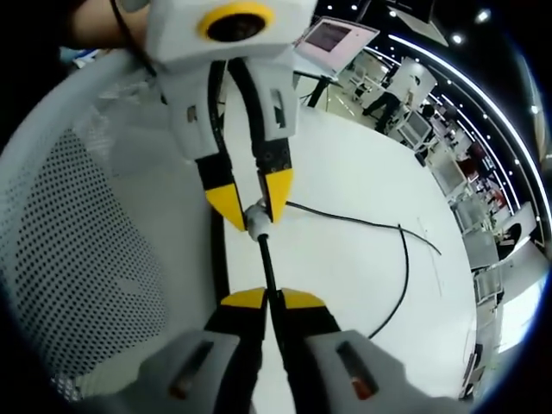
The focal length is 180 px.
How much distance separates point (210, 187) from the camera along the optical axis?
0.369 feet

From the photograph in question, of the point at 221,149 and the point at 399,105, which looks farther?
the point at 399,105

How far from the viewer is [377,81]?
329.1cm

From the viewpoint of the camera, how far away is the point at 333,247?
11.40 inches

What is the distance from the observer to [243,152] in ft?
1.12

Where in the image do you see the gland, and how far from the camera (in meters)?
(256, 219), 0.136 meters

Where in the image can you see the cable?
[265,259]

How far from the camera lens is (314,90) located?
643 mm

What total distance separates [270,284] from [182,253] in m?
0.15

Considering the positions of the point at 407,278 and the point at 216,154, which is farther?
the point at 407,278

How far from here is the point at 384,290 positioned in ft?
0.90

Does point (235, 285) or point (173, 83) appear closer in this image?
point (173, 83)

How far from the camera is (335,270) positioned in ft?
0.88

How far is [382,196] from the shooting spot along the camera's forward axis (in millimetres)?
425

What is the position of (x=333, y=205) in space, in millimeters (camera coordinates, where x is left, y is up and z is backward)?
(-112, 7, -341)

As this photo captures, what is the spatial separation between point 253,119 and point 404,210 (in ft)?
1.68

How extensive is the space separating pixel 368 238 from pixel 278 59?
1.118 feet

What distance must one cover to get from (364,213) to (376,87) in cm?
448.8

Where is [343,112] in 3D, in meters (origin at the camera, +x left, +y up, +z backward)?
(-1.286, 1.823, -2.916)
